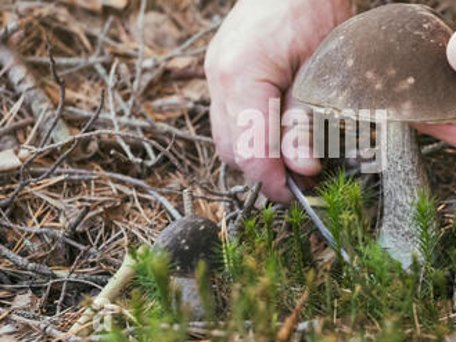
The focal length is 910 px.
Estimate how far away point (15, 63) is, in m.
0.674
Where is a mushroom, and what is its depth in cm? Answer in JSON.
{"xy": [402, 90], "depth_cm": 47.0}
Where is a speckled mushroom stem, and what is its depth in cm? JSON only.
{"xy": [401, 193], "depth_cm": 53.6}
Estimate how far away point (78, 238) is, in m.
0.571
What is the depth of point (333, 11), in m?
0.614
